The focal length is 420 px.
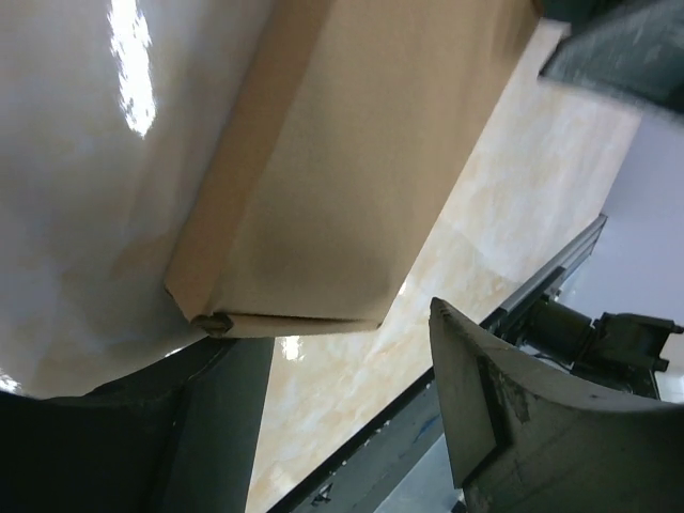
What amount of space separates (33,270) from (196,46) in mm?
62

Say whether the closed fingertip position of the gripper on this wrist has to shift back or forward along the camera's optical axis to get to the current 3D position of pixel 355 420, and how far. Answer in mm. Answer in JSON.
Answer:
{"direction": "forward", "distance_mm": 115}

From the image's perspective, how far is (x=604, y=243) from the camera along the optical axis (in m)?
0.715

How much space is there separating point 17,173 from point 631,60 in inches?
6.73

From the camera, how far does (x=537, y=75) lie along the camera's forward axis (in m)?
0.242

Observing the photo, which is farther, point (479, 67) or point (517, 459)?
point (479, 67)

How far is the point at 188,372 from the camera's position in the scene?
8.3 cm

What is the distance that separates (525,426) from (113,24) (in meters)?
0.106

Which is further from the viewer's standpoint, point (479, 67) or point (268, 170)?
point (479, 67)

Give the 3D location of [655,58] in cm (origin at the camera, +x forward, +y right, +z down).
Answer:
(13.4, 10.0, -6.5)

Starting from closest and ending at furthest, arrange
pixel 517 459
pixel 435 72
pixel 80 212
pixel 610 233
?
1. pixel 517 459
2. pixel 80 212
3. pixel 435 72
4. pixel 610 233

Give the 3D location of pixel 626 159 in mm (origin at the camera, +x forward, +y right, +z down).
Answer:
(645, 436, -152)

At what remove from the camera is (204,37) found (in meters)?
0.096

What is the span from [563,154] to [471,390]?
12.78 inches

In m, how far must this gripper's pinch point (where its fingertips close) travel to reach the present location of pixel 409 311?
0.111

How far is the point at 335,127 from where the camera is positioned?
10.6 centimetres

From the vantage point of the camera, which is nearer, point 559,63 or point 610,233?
point 559,63

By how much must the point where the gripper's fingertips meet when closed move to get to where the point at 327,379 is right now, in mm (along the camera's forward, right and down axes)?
(64, -11, 43)

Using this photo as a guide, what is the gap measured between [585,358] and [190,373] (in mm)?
462

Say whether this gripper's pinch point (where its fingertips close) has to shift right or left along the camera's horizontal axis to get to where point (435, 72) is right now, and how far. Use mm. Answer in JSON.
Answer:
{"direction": "right", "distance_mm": 25}

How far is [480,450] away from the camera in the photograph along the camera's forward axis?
90 millimetres

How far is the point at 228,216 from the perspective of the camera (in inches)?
4.04

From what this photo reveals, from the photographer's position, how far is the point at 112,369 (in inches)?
4.55

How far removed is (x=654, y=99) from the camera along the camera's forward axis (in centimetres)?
14.9

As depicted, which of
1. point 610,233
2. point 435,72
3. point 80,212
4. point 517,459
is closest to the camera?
point 517,459

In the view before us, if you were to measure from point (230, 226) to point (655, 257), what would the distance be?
77.2cm

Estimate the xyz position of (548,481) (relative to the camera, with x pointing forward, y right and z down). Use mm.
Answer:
(62, 30, 34)
